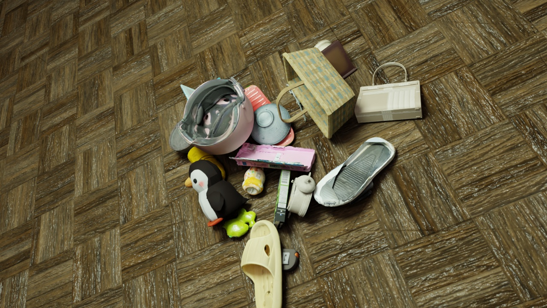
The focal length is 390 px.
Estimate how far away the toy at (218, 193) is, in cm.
113.9
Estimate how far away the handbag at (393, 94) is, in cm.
113.9
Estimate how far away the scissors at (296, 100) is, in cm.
126.6
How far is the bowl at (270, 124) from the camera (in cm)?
119.0
